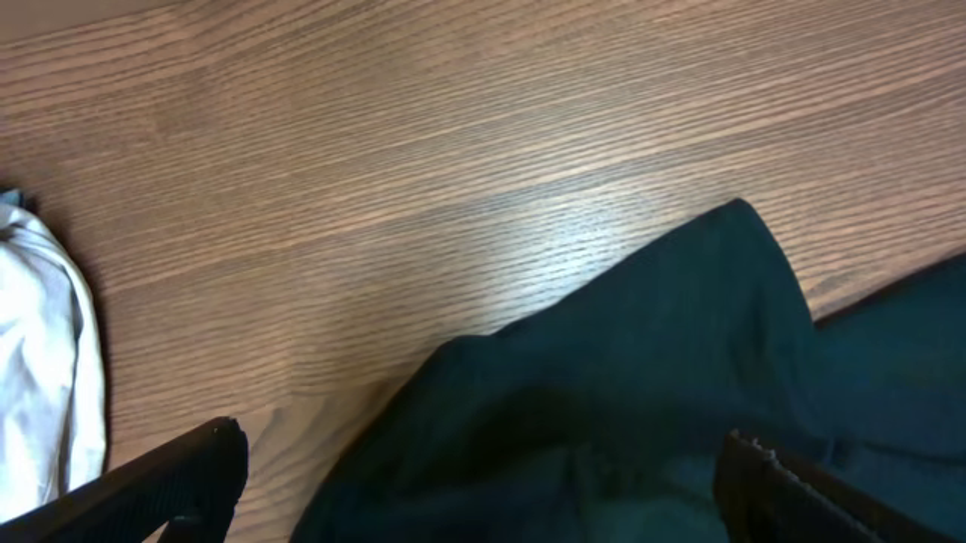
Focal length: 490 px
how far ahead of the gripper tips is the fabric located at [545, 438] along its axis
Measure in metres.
0.13 m along the approach axis.

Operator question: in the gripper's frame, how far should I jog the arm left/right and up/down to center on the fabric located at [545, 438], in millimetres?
You'd move 34 mm to the right and 130 mm down.

